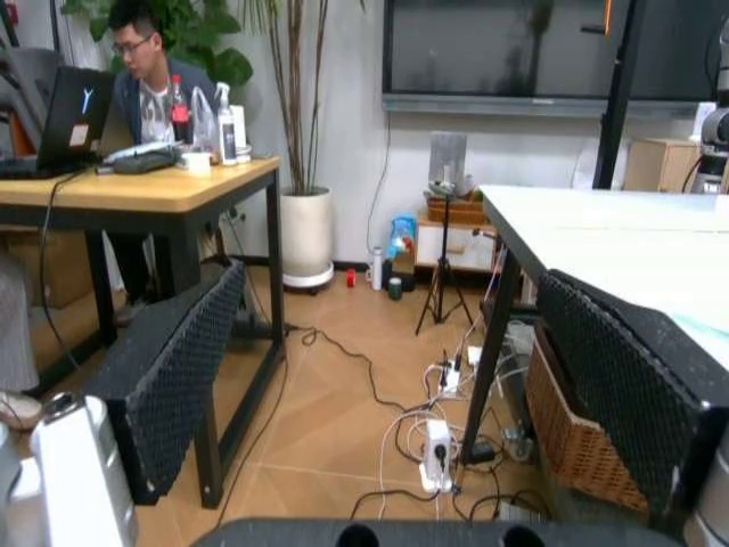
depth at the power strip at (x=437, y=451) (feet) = 3.9
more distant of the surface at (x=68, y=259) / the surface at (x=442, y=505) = surface at (x=68, y=259)
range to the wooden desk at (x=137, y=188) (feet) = 3.2
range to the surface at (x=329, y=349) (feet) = 6.2
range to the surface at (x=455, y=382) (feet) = 5.4
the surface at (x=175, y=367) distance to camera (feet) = 0.3
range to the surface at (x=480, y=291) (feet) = 8.3
